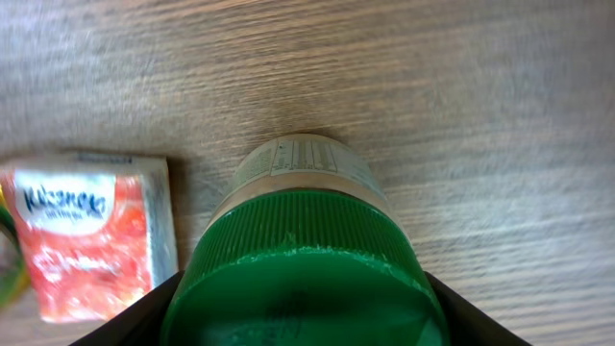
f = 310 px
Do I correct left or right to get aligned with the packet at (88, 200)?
left
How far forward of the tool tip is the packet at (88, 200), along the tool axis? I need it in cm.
2.7
